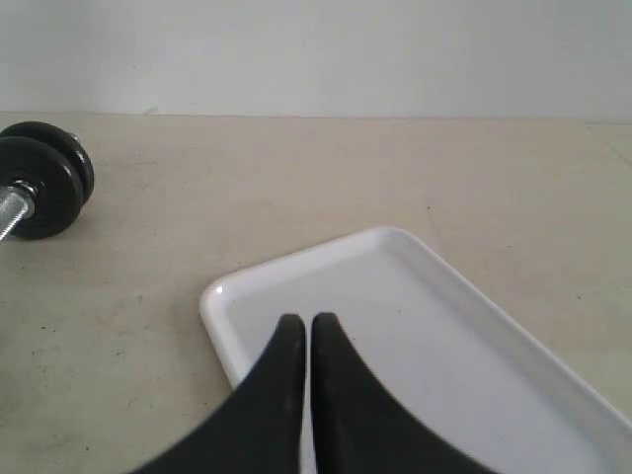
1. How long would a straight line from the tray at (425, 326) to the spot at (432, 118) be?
0.38 metres
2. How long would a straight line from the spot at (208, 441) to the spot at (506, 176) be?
0.53 metres
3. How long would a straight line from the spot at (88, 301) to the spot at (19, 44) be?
0.41 metres
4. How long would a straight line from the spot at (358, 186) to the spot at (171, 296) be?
0.23 metres
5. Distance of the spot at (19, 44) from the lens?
0.61 metres
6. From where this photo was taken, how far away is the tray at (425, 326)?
0.36 metres
